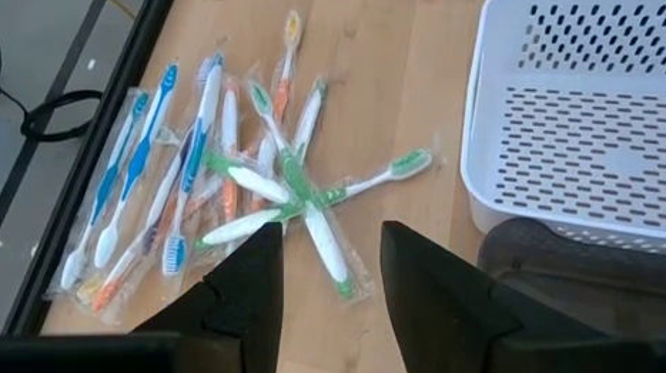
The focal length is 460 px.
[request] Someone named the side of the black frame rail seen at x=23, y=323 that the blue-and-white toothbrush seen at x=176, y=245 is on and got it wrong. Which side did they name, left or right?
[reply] left
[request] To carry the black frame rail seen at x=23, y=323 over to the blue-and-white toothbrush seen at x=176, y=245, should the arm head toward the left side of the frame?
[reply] no
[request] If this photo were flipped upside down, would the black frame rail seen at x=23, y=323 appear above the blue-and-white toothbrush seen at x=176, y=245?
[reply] yes
